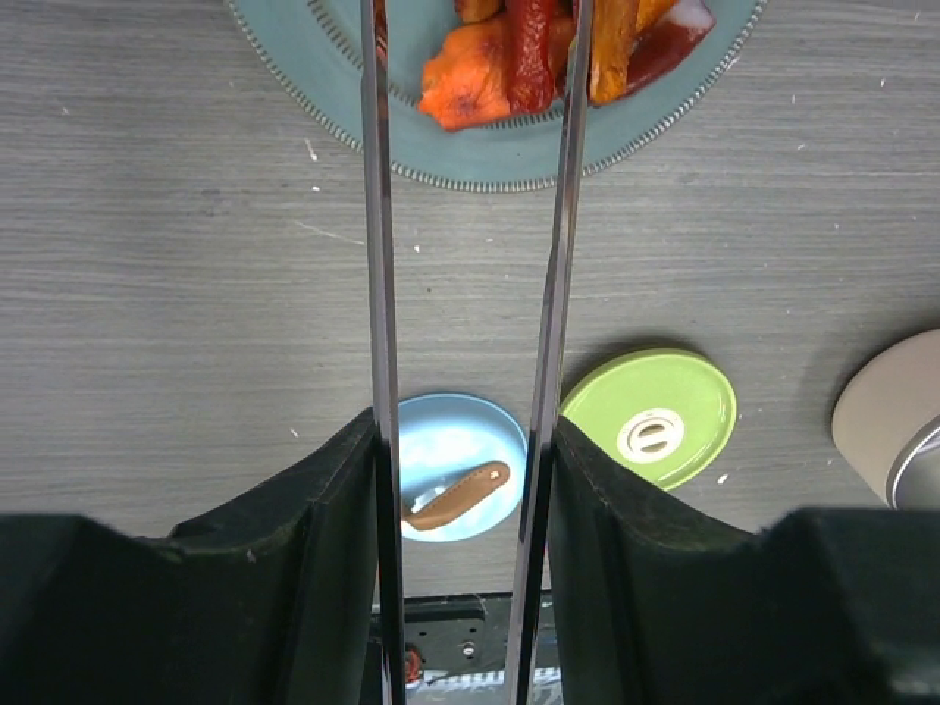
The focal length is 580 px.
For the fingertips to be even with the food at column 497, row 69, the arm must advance 14.4 cm.
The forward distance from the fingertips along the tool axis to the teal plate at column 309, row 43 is 15.0 cm.
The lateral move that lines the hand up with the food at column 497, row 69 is 1.2 cm to the right.
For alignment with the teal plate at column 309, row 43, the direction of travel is left.
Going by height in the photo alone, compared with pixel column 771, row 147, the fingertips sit lower.
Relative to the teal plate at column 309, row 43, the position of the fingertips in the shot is lower.
